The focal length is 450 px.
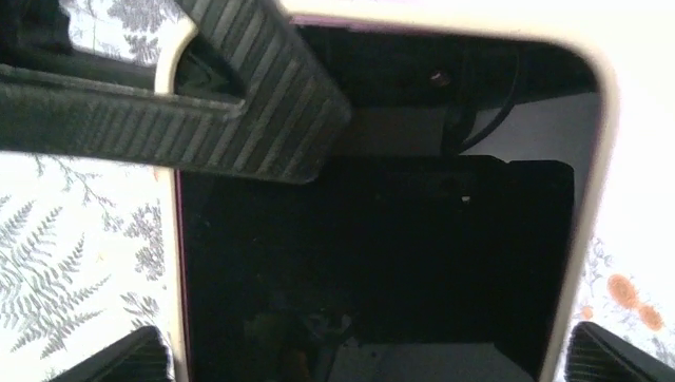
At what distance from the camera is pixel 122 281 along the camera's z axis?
0.360 m

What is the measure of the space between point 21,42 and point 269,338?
6.9cm

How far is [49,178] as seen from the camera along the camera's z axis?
15.20 inches

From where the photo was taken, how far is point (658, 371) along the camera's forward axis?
0.068 metres

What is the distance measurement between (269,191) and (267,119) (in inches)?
0.65

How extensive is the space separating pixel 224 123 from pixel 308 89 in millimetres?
14

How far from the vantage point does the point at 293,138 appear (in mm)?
68

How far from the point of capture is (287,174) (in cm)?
7.1

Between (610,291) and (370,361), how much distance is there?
0.503 meters

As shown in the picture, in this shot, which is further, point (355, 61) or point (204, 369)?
point (204, 369)

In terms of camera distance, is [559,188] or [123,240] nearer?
[559,188]

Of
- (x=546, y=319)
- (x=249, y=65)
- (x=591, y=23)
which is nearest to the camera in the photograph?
(x=249, y=65)

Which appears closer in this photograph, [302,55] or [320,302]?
[302,55]

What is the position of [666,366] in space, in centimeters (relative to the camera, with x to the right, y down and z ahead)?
(5.2, 2.8, 6.8)

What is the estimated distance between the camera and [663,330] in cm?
48.1

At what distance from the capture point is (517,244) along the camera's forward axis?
3.17 inches

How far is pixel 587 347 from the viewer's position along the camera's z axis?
0.088 m

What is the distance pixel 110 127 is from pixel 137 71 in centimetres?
1.6

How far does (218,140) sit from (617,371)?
78 mm

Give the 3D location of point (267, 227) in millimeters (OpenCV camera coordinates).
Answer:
(-12, 6, 82)

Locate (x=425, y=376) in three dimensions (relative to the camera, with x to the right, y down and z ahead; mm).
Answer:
(18, 38, 91)

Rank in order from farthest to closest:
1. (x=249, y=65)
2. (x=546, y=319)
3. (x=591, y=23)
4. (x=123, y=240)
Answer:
(x=591, y=23) → (x=123, y=240) → (x=546, y=319) → (x=249, y=65)

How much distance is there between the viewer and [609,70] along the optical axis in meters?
0.067
